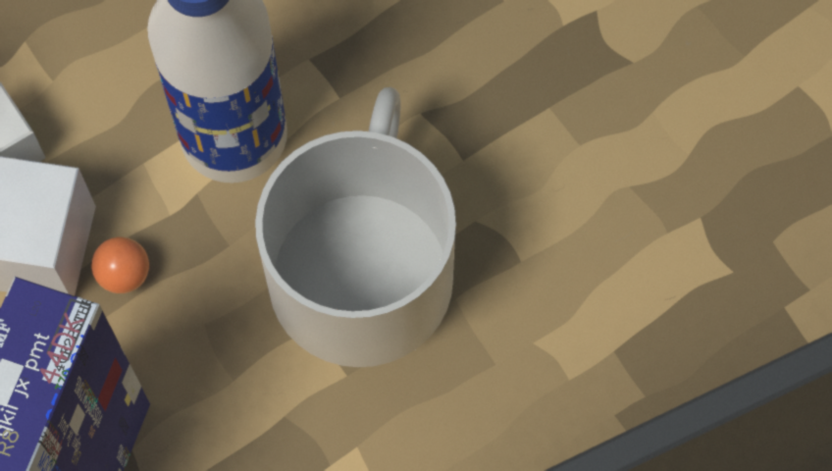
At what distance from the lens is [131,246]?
2.938 feet

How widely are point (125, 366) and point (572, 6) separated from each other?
0.310 meters

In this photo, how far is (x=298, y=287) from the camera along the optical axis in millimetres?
909

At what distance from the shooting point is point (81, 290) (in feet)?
2.996

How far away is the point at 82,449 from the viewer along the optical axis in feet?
2.614

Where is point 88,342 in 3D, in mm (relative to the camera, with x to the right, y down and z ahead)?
(-132, 43, 754)

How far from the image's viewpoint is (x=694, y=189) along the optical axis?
3.055ft

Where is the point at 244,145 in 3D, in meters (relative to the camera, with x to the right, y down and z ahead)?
(-0.082, -0.043, 0.894)

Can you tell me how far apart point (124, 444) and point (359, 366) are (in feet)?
0.387

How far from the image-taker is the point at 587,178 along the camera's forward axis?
933mm

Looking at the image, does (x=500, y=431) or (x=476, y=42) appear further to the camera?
(x=476, y=42)

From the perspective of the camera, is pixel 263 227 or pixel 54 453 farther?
pixel 263 227

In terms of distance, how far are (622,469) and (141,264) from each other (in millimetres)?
520

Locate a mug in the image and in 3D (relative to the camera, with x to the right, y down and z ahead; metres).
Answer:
(358, 243), at (-0.028, 0.004, 0.917)

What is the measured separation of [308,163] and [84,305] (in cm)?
15.8

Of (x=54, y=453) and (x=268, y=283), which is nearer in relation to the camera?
(x=54, y=453)

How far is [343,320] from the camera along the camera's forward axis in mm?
832

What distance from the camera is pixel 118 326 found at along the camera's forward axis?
0.907 m
